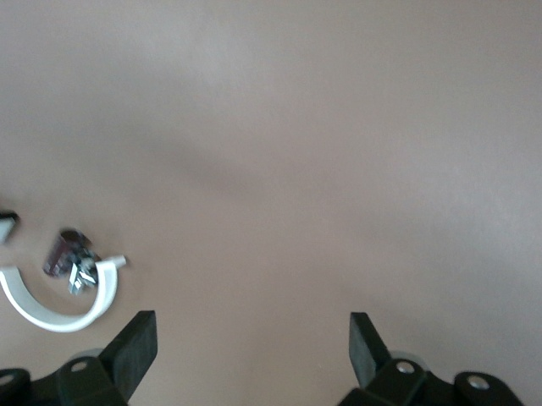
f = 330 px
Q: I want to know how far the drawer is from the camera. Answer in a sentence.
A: This photo doesn't show any drawer.
Q: Locate the white curved strip with one point.
A: (57, 323)
Q: Not the pixel distance, the real one: how far is point (113, 299) from point (483, 255)? Answer in a sentence.
A: As the crow flies, point (113, 299) to point (483, 255) is 0.466 meters.
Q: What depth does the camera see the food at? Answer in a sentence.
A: I can't find the food in this picture.
Q: So how far is point (182, 288) from point (495, 42)? Answer in a sentence.
A: The segment joining point (182, 288) and point (495, 42) has a length of 0.446 meters.
